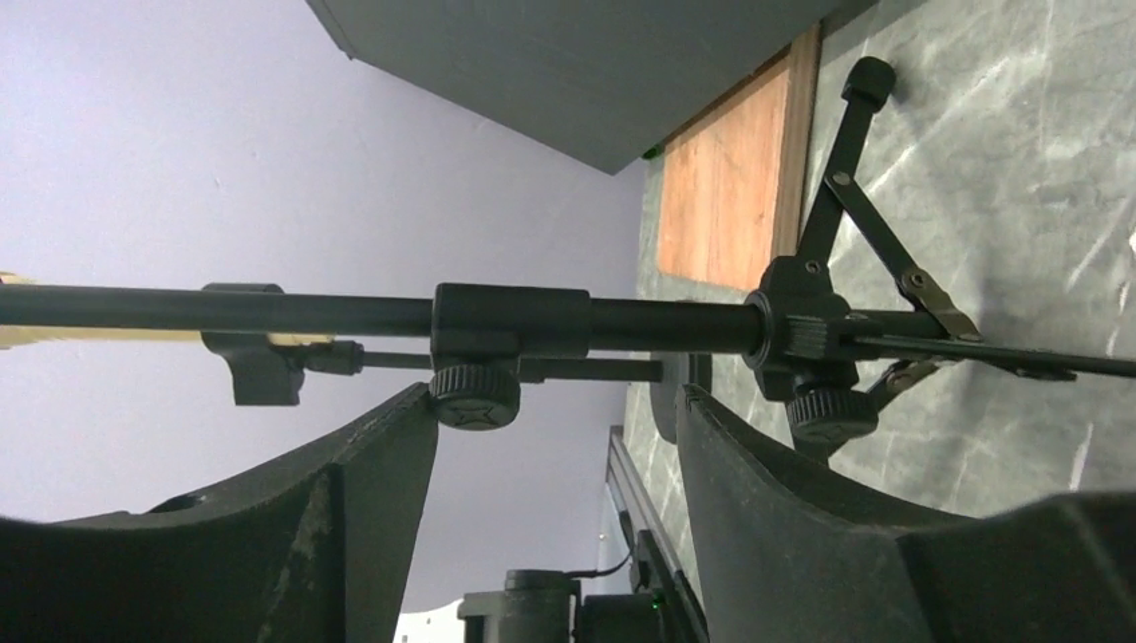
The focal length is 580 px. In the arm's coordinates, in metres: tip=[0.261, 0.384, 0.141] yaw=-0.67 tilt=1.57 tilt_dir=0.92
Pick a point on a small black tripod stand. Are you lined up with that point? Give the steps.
Small black tripod stand: at (515, 335)
Where the gripper would land if lowered vertically: (795, 407)
Gap right in the image: about 0.014 m (as if seen from straight overhead; perspective puts the point's pixel left of the landing spot)
Gap up in the image: about 0.007 m
Image right, in the arm's axes = (cos(yaw), sin(yaw)) = (cos(-0.67), sin(-0.67)) = (0.784, -0.621)
Image up, in the arm's axes = (-sin(yaw), cos(yaw)) = (0.621, 0.784)
Move = gap right * image right + gap up * image up = 0.014 * (0.784, -0.621) + 0.007 * (0.621, 0.784) = (0.015, -0.003) m
Target = tip + move = (0.261, 0.384) + (0.015, -0.003) = (0.276, 0.381) m
Length of the move = sqrt(0.015^2 + (-0.003)^2) = 0.015 m
Lined up (within 0.02 m)? 0.015 < 0.02, so yes
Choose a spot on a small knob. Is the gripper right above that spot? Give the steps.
Small knob: at (474, 389)
Where the gripper would land if lowered vertically: (795, 407)
Gap right in the image: about 0.011 m (as if seen from straight overhead; perspective puts the point's pixel left of the landing spot)
Gap up in the image: about -0.007 m (as if seen from straight overhead; perspective puts the point's pixel above the landing spot)
Image right, in the arm's axes = (cos(yaw), sin(yaw)) = (cos(-0.67), sin(-0.67)) = (0.784, -0.621)
Image up, in the arm's axes = (-sin(yaw), cos(yaw)) = (0.621, 0.784)
Move = gap right * image right + gap up * image up = 0.011 * (0.784, -0.621) + (-0.007) * (0.621, 0.784) = (0.004, -0.012) m
Target = tip + move = (0.261, 0.384) + (0.004, -0.012) = (0.265, 0.372) m
Length of the move = sqrt(0.004^2 + (-0.012)^2) = 0.013 m
Lined up (within 0.02 m)? 0.013 < 0.02, so yes
